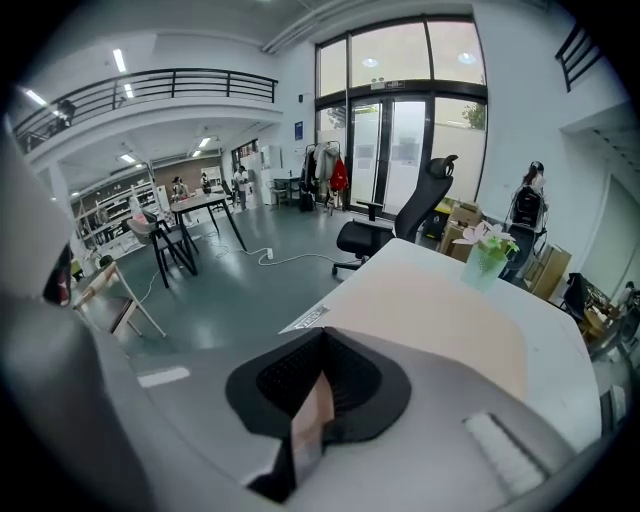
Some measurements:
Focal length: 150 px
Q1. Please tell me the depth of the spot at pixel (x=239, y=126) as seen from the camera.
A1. 3309 mm

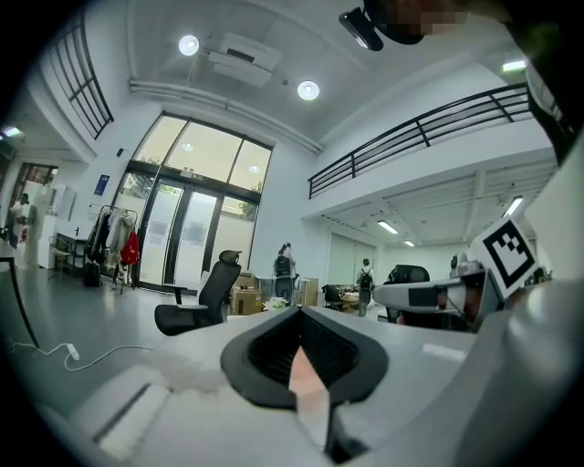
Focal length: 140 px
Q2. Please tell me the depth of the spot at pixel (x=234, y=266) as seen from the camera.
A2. 1235 mm

